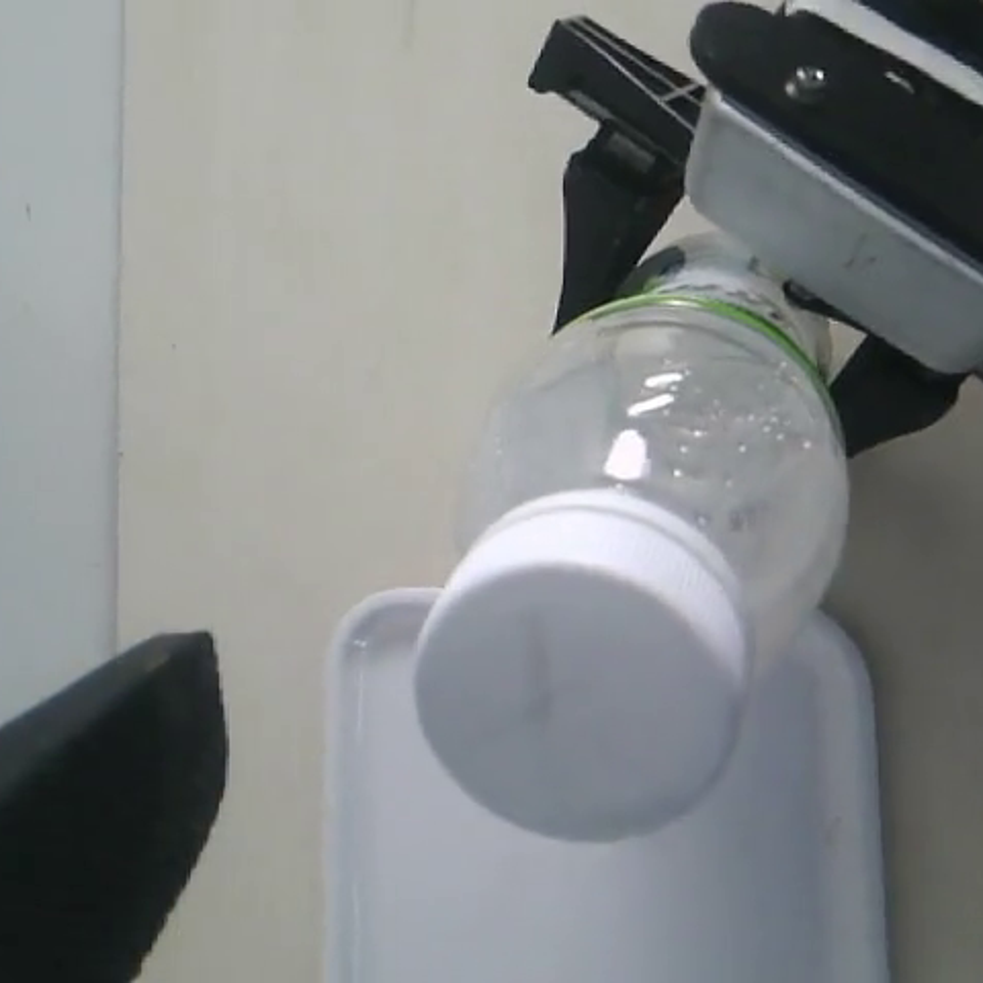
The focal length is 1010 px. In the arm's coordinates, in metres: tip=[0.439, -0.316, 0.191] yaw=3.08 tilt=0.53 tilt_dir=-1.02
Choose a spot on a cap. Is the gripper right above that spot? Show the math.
Cap: at (578, 666)
Where the gripper would land: (635, 714)
Gap right in the image ≈ -0.003 m
Gap up in the image ≈ 0.008 m
Image right, in the arm's axes = (cos(yaw), sin(yaw)) = (cos(3.08), sin(3.08)) = (-0.998, 0.062)
Image up, in the arm's axes = (-sin(yaw), cos(yaw)) = (-0.062, -0.998)
Move = gap right × image right + gap up × image up = -0.003 × (-0.998, 0.062) + 0.008 × (-0.062, -0.998) = (0.002, -0.008) m
Goal = tip + move = (0.439, -0.316) + (0.002, -0.008) = (0.441, -0.324) m
Distance to move = √(0.002² + (-0.008)²) = 0.008 m
Lined up (within 0.02 m)? 0.008 < 0.02, so yes
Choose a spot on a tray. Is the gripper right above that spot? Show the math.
Tray: at (369, 859)
Where the gripper would land: (635, 714)
Gap right in the image ≈ -0.166 m
Gap up in the image ≈ -0.099 m
Image right, in the arm's axes = (cos(yaw), sin(yaw)) = (cos(3.08), sin(3.08)) = (-0.998, 0.062)
Image up, in the arm's axes = (-sin(yaw), cos(yaw)) = (-0.062, -0.998)
Move = gap right × image right + gap up × image up = -0.166 × (-0.998, 0.062) + (-0.099) × (-0.062, -0.998) = (0.172, 0.089) m
Goal = tip + move = (0.439, -0.316) + (0.172, 0.089) = (0.611, -0.227) m
Distance to move = √(0.172² + 0.089²) = 0.194 m
Lined up (within 0.02 m)? 0.194 ≥ 0.02, so no
